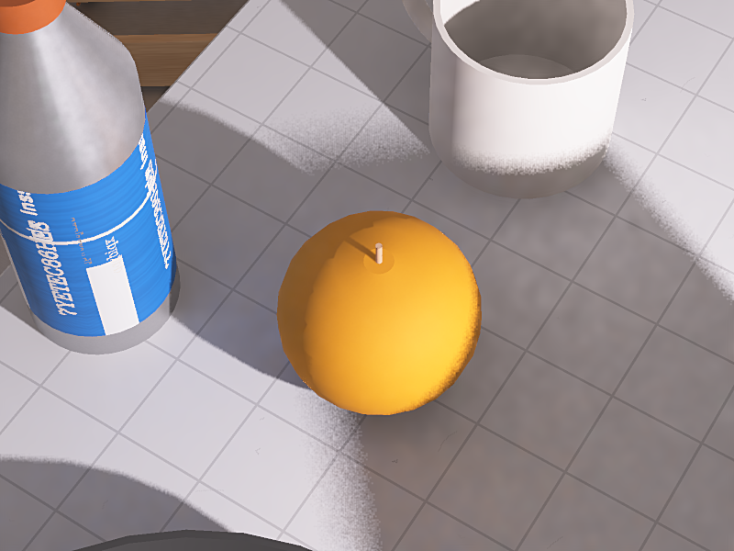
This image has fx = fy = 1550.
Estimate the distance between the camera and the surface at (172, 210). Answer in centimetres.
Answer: 68.7 cm
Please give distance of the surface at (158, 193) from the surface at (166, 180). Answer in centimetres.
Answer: 9.5 cm
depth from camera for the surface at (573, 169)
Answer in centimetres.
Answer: 67.9 cm
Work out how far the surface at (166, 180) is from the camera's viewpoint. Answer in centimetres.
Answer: 69.6 cm
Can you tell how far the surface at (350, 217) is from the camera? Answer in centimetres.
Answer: 60.6 cm
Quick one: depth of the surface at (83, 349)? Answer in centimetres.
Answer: 64.4 cm
